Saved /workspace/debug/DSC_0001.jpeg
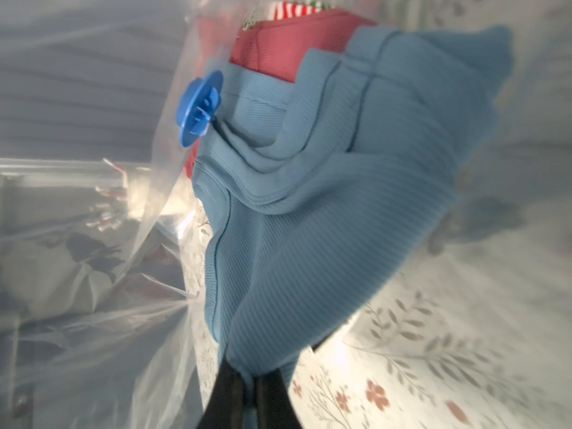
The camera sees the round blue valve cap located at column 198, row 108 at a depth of 0.157 meters.
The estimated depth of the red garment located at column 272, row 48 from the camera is 0.158 meters.
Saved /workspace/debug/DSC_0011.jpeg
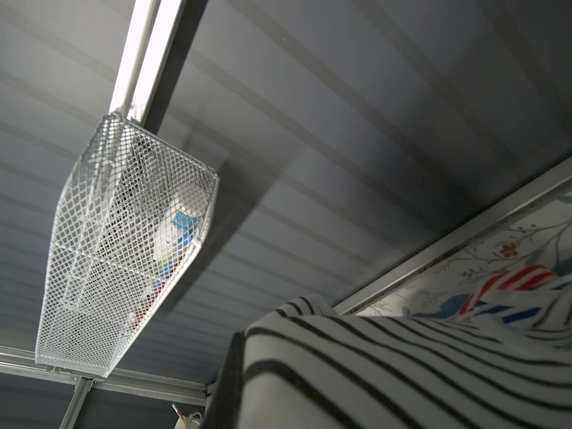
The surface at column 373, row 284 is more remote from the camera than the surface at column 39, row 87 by 0.261 meters.
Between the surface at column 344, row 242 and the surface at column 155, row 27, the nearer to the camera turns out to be the surface at column 155, row 27.
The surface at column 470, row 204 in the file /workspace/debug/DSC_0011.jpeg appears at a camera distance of 0.370 meters.
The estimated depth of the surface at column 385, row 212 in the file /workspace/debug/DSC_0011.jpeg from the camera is 0.364 meters.
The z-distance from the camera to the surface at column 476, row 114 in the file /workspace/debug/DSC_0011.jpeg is 0.284 meters.
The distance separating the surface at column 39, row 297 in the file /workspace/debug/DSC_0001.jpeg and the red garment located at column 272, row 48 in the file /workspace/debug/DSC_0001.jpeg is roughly 0.614 meters.
